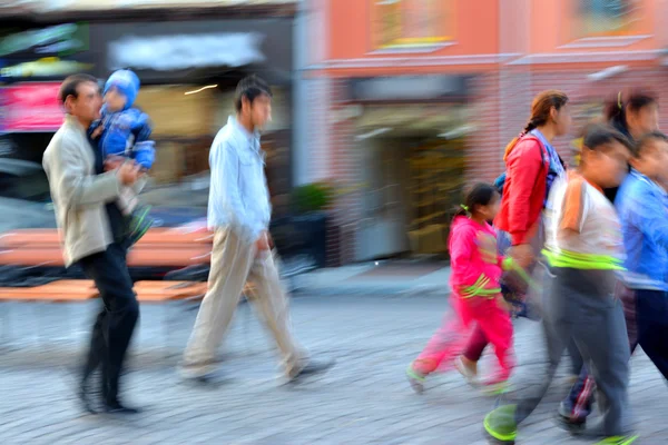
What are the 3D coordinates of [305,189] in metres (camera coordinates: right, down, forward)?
(-0.36, -0.41, 23.75)

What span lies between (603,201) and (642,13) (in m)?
18.3

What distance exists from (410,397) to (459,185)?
16.5 meters

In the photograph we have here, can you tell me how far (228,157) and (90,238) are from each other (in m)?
1.43

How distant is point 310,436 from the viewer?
9117 mm

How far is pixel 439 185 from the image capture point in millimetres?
27477

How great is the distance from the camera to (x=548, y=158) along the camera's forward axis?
33.0 ft

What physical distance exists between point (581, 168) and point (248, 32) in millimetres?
19090

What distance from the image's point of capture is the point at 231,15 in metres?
27.0

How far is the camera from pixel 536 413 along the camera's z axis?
9798 millimetres

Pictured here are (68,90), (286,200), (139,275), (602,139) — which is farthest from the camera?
(286,200)

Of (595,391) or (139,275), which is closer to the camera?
(595,391)

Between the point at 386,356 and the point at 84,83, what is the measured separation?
3.88 meters

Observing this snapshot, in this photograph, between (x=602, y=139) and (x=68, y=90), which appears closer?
(x=602, y=139)

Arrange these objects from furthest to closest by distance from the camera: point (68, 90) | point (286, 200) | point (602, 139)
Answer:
point (286, 200)
point (68, 90)
point (602, 139)

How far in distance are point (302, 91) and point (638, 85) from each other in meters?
4.74

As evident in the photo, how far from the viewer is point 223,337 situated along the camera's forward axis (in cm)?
1124

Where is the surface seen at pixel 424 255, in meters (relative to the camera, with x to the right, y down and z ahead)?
(1.33, 0.48, 27.73)

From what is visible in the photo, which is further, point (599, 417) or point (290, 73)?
point (290, 73)

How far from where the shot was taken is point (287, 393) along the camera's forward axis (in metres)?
10.8

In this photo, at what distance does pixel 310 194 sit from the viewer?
23683 mm

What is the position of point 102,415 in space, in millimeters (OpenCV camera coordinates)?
(-1202, 1005, 9855)

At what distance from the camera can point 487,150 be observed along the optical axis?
26230mm
